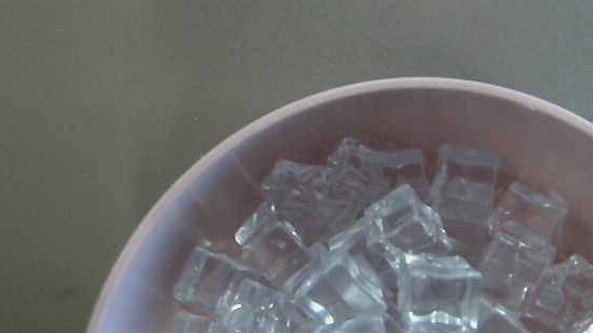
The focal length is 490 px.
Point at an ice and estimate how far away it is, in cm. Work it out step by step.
Position in the image: (573, 292)
Opposite edges: (552, 327), (590, 265)
Apparent span = √((590 − 552)² + (327 − 265)²) = 73 px
Physical span ≈ 2.9 cm
Depth = focal length × physical span ÷ apparent span = 490 × 2.9 ÷ 73 = 19.5 cm
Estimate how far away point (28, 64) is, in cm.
25.0
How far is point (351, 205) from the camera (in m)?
0.20
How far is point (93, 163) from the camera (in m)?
0.25
